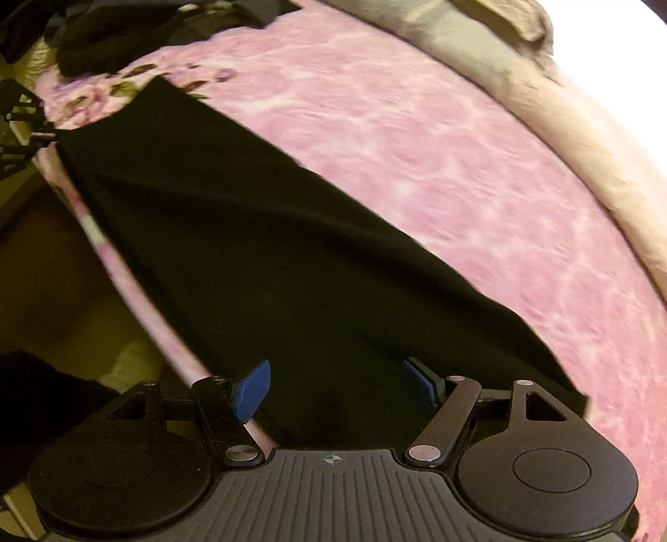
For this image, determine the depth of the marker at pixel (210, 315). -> I don't see any marker in this image.
distance from camera to the fuzzy pink blanket at pixel (416, 159)? -> About 38.2 cm.
